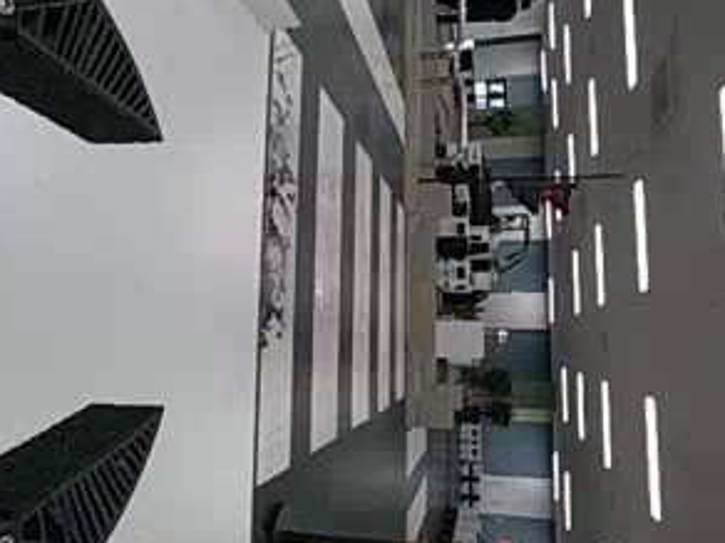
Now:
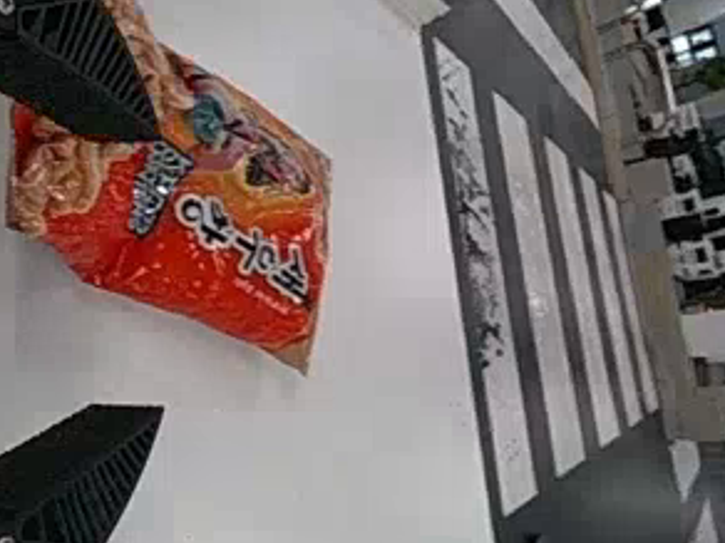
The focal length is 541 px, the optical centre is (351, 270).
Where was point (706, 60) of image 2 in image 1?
[496, 109]
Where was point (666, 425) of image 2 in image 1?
[407, 413]
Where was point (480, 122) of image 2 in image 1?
[303, 112]
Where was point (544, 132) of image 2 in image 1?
[358, 137]
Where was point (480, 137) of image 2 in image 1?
[299, 126]
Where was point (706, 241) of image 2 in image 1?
[466, 262]
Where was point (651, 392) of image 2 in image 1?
[401, 384]
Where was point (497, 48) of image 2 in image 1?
[332, 46]
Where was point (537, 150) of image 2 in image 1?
[348, 151]
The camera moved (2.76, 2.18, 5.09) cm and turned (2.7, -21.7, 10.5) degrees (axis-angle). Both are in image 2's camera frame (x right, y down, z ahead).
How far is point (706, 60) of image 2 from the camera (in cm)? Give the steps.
Match in image 1: (496, 109)
Lens distortion: small
Without the rotation = (496, 109) rotated by (-2.7, 21.7, -10.5) degrees = (709, 61)
Parallax in x = 709 - 706 = 3 px, too small to triangulate
Depth by eye ~ 1209.3 cm
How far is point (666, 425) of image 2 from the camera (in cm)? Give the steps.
Match in image 1: (407, 413)
Lens distortion: small
Without the rotation = (407, 413) rotated by (-2.7, 21.7, -10.5) degrees = (669, 427)
Parallax in x = 669 - 666 = 3 px, too small to triangulate
Depth by eye ~ 556.3 cm
